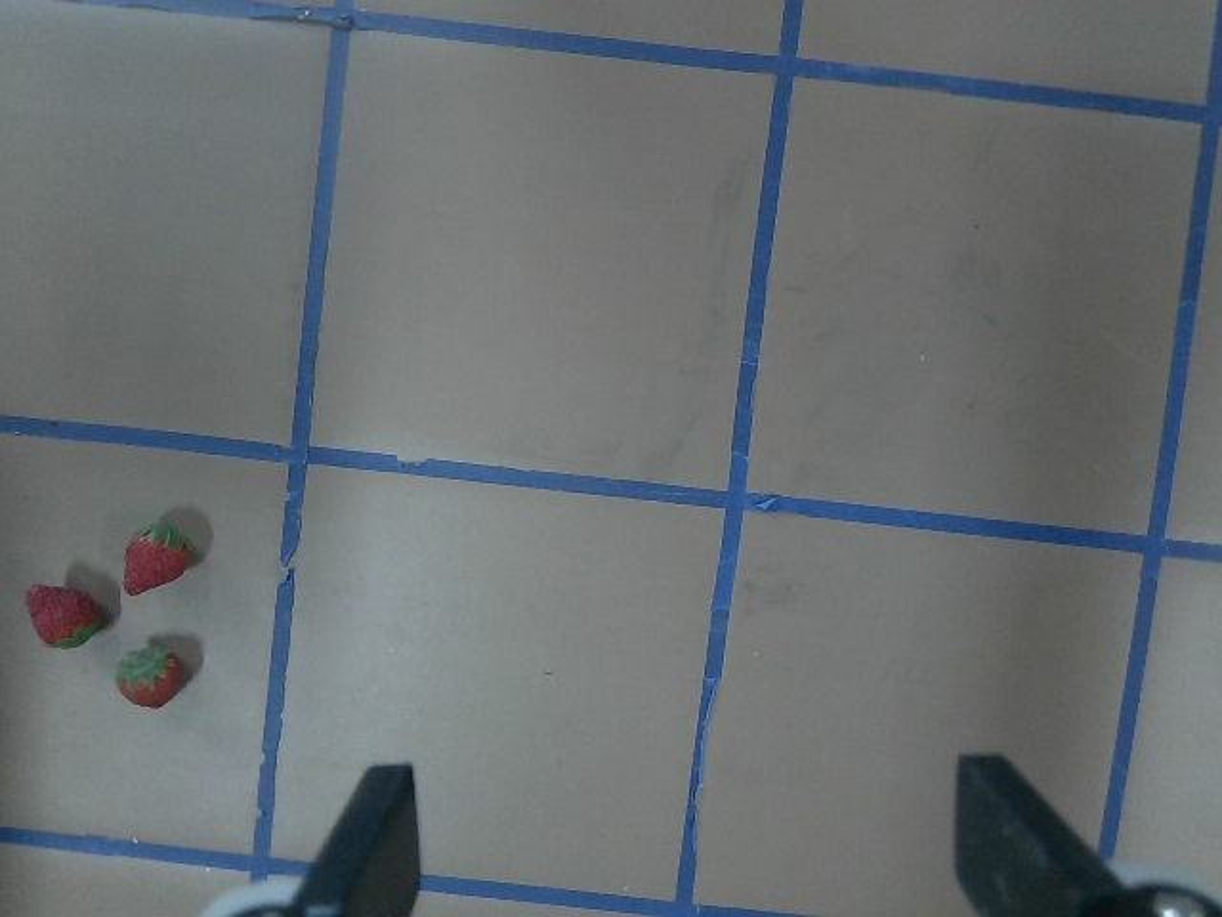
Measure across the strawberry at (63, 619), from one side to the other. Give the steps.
Physical span ≈ 3.1 cm
Opposite edges: (63, 587), (63, 646)
Span in pixels = 646 - 587 = 59 px
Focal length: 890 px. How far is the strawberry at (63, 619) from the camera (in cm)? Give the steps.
Depth = focal length × physical span / span in pixels = 890 × 3.1 / 59 = 46.8 cm
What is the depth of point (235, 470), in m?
0.491
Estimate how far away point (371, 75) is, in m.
0.477
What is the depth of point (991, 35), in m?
0.476
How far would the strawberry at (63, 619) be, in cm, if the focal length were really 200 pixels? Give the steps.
Depth = focal length × physical span / span in pixels = 200 × 3.1 / 59 = 10.5 cm
